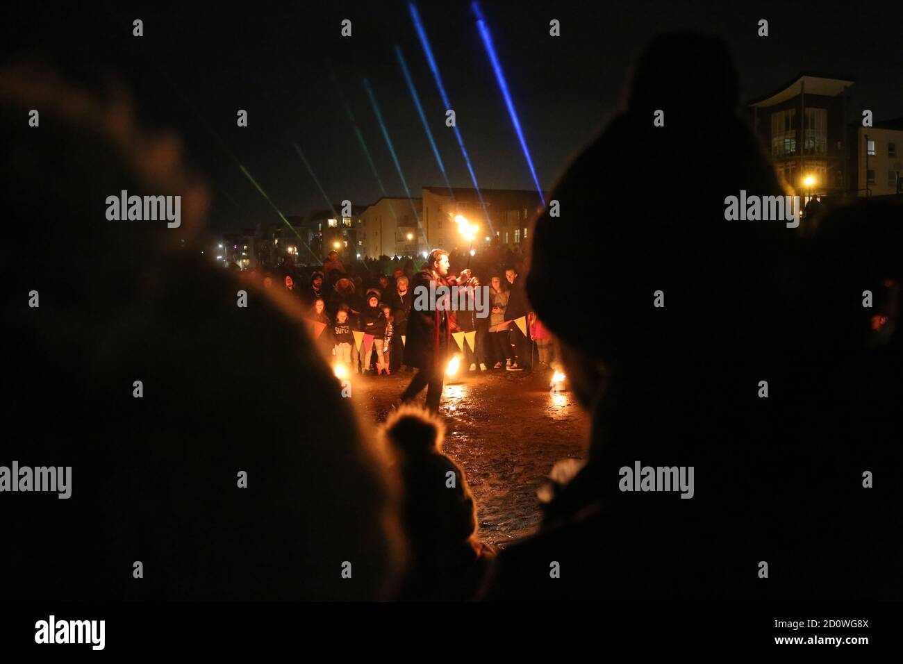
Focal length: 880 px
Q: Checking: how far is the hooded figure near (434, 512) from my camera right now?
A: 3447 mm
